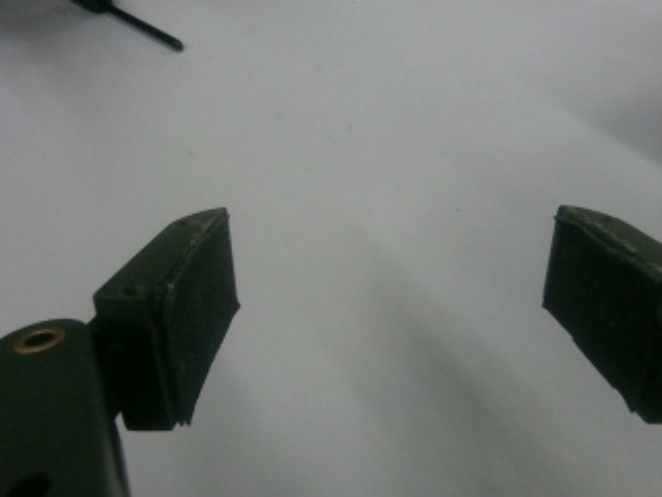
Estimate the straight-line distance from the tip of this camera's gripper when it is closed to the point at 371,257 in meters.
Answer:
0.06

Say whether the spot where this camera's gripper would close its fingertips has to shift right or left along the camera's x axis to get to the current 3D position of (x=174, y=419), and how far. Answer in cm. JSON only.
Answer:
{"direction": "left", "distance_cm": 4.2}

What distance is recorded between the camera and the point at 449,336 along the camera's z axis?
5.92 inches

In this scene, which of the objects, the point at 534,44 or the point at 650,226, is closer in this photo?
the point at 650,226

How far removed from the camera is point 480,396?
0.454 feet

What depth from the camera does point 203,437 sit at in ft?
0.48

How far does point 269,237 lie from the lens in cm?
18.6

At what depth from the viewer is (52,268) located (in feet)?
0.65

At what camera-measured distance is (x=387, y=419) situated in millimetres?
140

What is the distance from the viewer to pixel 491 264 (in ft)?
0.53

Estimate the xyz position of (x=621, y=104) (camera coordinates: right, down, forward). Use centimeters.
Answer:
(13.0, -6.4, 19.2)

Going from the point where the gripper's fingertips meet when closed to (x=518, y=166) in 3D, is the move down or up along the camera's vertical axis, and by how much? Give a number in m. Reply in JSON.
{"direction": "up", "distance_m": 0.041}

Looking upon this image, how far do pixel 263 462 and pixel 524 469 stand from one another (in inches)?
3.06

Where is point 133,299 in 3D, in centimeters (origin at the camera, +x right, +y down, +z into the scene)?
(-2.9, 0.8, 6.9)

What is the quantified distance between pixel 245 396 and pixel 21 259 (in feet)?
0.41

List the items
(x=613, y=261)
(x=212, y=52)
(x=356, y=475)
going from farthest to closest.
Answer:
(x=212, y=52) > (x=356, y=475) > (x=613, y=261)

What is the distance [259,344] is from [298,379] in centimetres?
2.0

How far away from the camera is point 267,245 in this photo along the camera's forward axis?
0.18 m

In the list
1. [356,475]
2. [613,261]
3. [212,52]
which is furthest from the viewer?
[212,52]

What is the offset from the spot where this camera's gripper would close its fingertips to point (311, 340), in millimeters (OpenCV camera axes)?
(-23, 26, 48)

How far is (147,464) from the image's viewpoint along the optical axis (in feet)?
0.48

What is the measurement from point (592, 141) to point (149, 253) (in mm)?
181

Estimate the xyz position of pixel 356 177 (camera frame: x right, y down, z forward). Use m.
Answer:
(0.012, -0.031, 0.195)

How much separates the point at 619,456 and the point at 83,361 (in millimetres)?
137

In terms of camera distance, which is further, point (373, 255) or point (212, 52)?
point (212, 52)

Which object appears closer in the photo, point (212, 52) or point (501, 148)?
point (501, 148)

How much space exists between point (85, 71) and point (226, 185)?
14.0 cm
